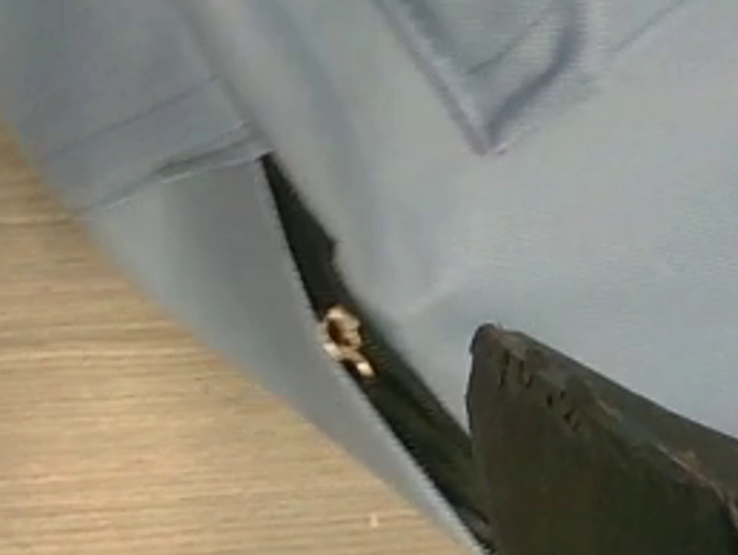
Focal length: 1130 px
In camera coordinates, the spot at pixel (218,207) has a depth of 257 mm.
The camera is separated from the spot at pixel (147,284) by 268 mm.
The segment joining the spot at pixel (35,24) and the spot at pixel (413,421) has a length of 132 mm.
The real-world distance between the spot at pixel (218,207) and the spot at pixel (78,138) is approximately 36 mm.
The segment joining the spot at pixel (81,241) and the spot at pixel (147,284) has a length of 26 mm.
